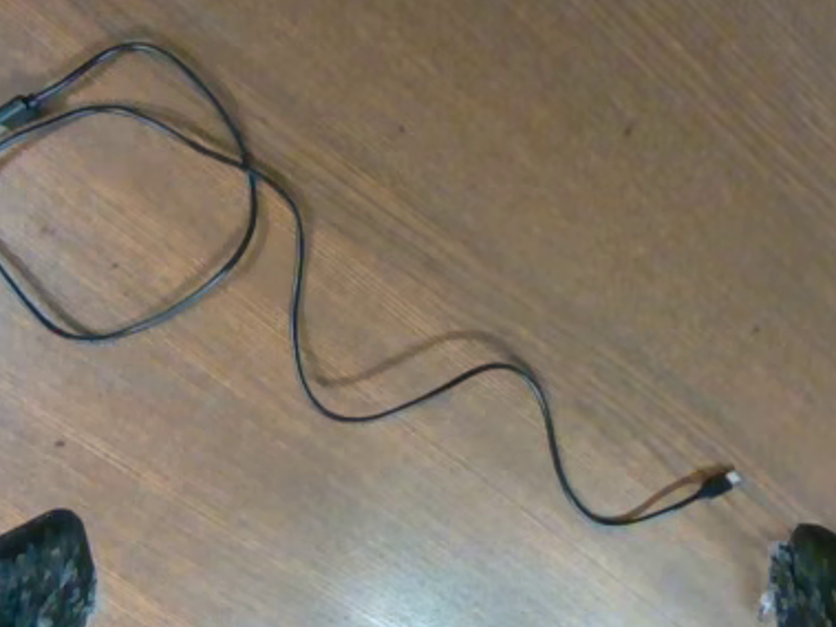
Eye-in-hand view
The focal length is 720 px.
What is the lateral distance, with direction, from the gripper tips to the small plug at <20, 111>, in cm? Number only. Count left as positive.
21.1

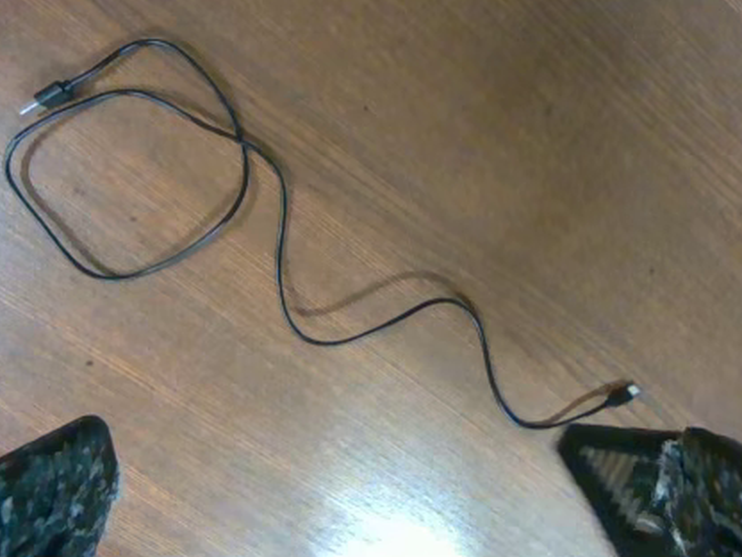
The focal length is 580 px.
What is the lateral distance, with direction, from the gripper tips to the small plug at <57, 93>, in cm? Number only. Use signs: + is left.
20.9

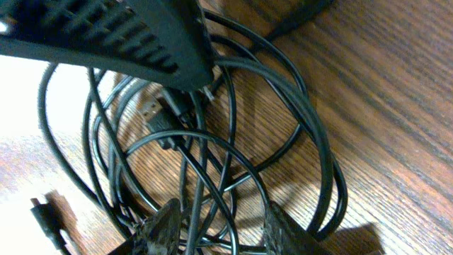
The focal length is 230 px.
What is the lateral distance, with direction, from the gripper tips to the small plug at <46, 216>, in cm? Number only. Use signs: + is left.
12.9

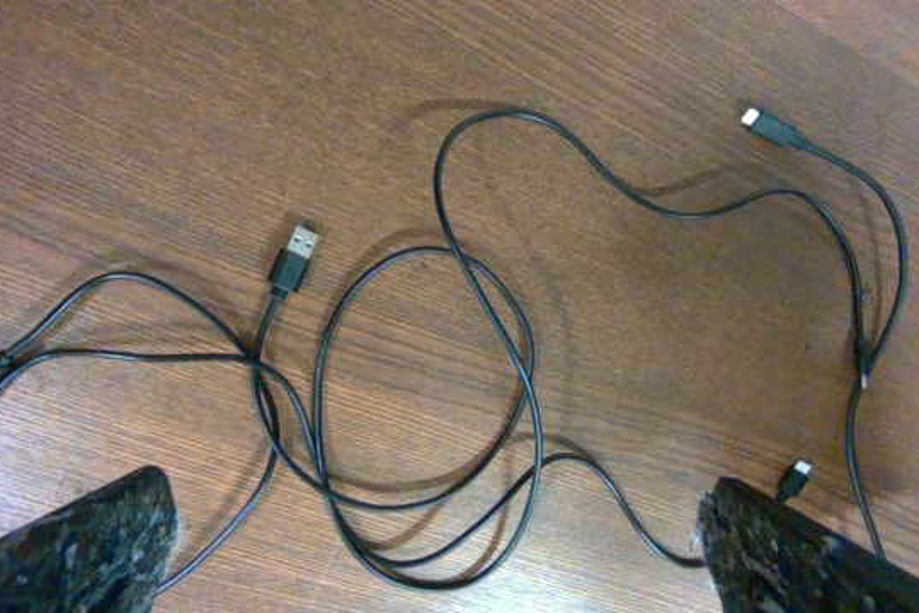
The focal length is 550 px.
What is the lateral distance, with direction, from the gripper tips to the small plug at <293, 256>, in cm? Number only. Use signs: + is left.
7.4

